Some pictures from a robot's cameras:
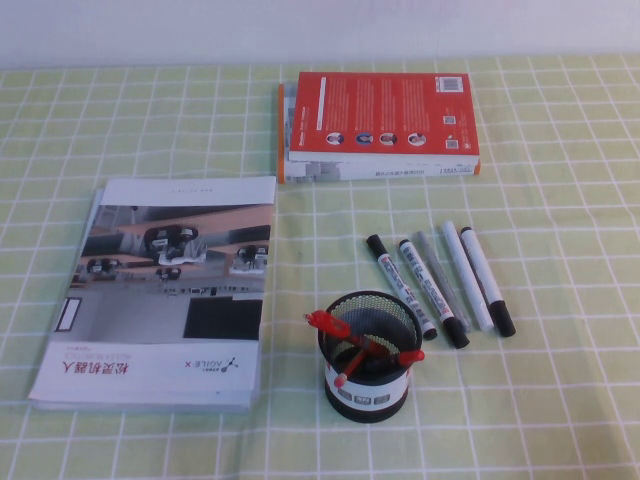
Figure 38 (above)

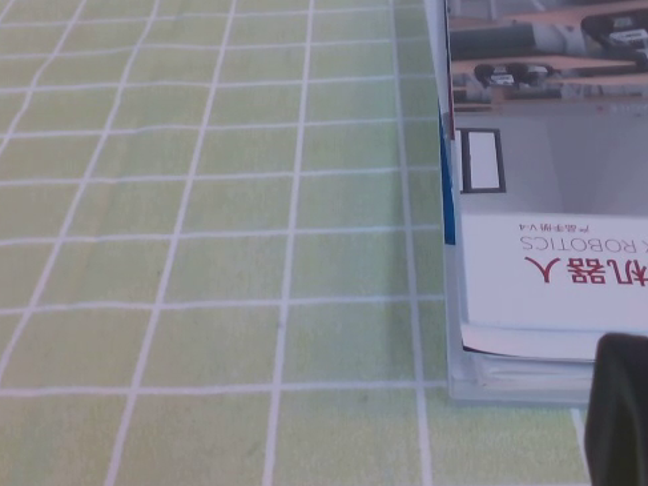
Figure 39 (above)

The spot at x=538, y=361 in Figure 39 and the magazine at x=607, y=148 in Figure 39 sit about 10.7 cm from each other.
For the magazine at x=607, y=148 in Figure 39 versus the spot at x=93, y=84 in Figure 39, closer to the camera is the magazine at x=607, y=148 in Figure 39.
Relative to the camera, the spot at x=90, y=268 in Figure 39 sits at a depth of 34.4 cm.
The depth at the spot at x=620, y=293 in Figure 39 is 26.5 cm.
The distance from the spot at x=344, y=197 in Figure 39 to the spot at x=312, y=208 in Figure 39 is 1.5 cm.
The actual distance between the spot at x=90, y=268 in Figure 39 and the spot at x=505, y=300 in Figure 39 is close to 17.5 cm.
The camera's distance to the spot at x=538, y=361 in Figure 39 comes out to 25.7 cm.
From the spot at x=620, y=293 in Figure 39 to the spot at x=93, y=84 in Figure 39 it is 31.0 cm.
